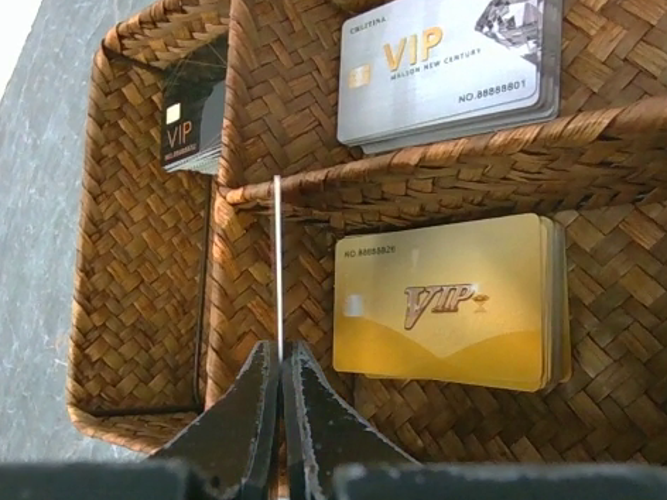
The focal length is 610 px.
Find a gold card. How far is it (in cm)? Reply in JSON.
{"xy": [443, 310], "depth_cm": 21.0}
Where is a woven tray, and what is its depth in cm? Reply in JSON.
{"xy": [663, 167], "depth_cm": 15.0}
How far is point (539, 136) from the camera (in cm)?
13.3
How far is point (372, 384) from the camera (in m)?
0.252
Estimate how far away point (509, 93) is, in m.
0.200
